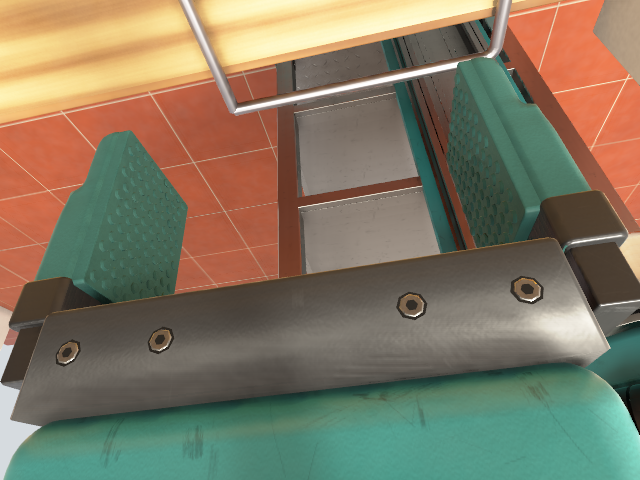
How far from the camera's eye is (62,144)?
135.3 centimetres

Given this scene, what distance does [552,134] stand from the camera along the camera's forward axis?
0.086 meters

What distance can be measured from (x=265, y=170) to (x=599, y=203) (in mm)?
1494

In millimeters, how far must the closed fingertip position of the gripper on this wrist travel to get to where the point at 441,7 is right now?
296

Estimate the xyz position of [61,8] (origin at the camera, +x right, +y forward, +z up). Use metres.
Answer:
(-0.212, 0.323, 0.190)

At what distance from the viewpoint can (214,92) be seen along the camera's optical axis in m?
1.227

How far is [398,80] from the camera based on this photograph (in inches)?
15.16

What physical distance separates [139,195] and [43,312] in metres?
0.044

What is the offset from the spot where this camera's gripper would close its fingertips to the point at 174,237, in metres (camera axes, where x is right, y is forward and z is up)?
(-0.043, 0.005, -0.030)

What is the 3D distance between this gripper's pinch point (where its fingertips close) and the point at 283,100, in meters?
0.291

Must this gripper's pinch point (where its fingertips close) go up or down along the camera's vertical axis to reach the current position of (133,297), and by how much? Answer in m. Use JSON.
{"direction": "down", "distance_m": 0.046}

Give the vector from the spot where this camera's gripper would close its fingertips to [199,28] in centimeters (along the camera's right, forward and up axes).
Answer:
(-9.5, 20.5, 14.8)

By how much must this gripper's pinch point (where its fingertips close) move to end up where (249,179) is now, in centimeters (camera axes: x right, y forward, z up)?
(-27.2, 142.8, 20.8)

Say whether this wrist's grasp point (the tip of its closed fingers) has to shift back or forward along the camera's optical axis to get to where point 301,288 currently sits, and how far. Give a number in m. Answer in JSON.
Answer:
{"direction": "back", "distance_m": 0.059}

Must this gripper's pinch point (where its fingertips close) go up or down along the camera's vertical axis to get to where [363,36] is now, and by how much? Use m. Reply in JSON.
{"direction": "up", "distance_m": 0.155}

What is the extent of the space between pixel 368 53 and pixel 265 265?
1322 mm

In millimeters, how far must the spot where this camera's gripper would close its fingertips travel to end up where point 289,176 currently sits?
619

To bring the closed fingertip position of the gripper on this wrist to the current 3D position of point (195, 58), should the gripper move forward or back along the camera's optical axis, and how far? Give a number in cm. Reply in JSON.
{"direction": "forward", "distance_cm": 23.8}

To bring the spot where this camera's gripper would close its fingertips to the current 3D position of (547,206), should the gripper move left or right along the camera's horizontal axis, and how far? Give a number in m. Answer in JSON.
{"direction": "right", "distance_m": 0.050}

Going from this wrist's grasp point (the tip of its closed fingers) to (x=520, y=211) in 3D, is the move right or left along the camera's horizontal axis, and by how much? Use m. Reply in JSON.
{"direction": "right", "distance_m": 0.047}
